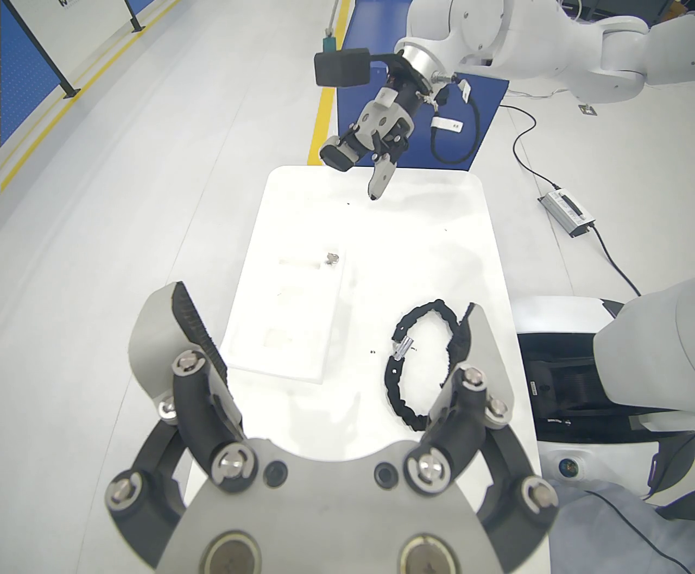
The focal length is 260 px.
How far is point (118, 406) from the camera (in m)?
1.06
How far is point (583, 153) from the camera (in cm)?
163.9
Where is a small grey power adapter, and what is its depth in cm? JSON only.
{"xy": [558, 202], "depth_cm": 136.8}
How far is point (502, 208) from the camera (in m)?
1.46
